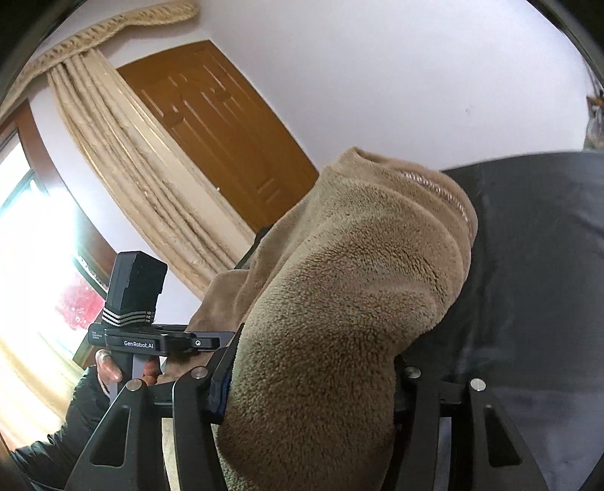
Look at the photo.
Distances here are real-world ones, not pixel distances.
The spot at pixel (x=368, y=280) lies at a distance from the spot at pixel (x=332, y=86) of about 152.7 cm.
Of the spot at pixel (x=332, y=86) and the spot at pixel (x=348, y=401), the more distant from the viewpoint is the spot at pixel (x=332, y=86).
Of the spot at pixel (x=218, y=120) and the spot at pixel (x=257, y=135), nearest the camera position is the spot at pixel (x=218, y=120).
